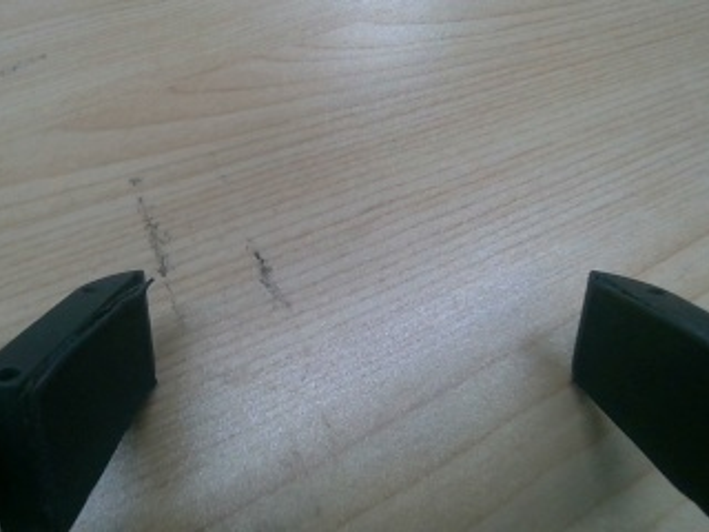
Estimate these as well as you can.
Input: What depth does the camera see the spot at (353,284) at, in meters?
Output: roughly 0.108 m
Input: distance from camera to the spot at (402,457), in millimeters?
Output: roughly 93 mm
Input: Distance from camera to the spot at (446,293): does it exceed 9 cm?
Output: yes
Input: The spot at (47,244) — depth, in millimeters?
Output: roughly 106 mm
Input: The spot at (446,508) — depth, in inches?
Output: roughly 3.6 in
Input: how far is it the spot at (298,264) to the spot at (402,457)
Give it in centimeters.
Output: roughly 4.6 cm
